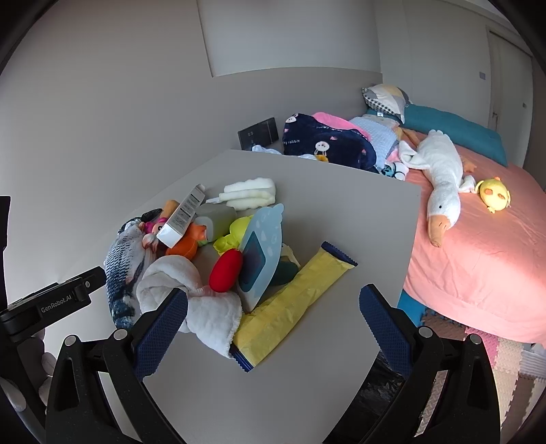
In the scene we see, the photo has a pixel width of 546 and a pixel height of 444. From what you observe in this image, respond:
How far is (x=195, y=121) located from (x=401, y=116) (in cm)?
160.6

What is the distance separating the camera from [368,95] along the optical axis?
1308 mm

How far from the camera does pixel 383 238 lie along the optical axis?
0.237 metres

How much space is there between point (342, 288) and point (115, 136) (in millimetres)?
467

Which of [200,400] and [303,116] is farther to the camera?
[303,116]

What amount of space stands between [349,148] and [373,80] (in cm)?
183.2

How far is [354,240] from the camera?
0.800 feet

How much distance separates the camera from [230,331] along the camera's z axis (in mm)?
158

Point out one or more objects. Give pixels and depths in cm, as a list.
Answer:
- orange toy (184, 242): 24.8 cm
- long yellow wrapper (293, 296): 17.9 cm
- white cloth (191, 293): 17.8 cm
- plush goose (441, 174): 65.0 cm
- red toy (225, 269): 19.0 cm
- grey table (324, 191): 32.9 cm

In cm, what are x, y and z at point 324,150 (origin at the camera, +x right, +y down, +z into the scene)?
(14.6, -22.5, 55.3)

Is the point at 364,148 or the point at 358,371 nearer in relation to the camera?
the point at 358,371

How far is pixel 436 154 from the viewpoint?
70.6 centimetres

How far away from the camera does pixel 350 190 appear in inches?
12.61

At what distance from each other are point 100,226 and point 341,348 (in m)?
0.473

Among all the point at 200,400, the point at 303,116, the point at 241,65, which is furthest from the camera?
the point at 303,116

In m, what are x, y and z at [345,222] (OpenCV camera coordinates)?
(0.096, -0.009, 0.268)

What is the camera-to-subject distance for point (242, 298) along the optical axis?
197 millimetres

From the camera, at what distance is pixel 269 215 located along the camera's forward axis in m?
0.186
